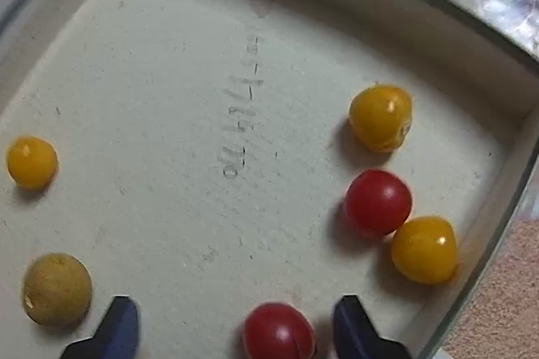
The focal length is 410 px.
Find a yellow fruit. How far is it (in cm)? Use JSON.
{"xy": [31, 157], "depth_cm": 15.0}
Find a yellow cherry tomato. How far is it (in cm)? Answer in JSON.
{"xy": [379, 115], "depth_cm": 12.1}
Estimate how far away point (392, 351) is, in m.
0.088
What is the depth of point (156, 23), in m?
0.168
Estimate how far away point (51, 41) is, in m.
0.182
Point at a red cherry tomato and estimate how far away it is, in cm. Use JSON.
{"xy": [375, 199], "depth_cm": 11.8}
